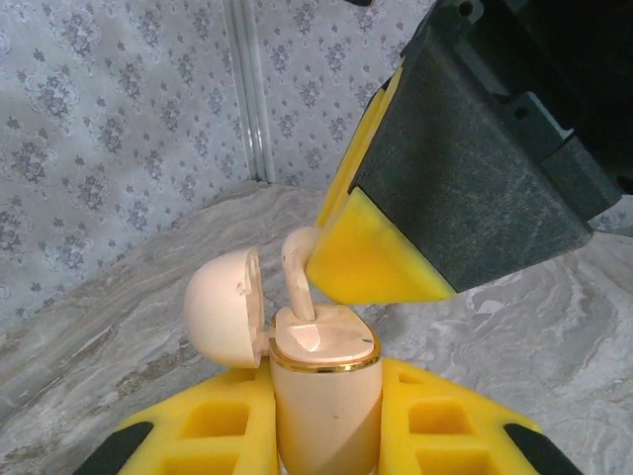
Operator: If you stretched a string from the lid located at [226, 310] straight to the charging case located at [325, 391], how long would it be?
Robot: 2.2 cm
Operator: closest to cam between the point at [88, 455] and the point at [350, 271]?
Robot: the point at [350, 271]
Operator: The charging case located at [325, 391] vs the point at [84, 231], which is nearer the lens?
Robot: the charging case located at [325, 391]
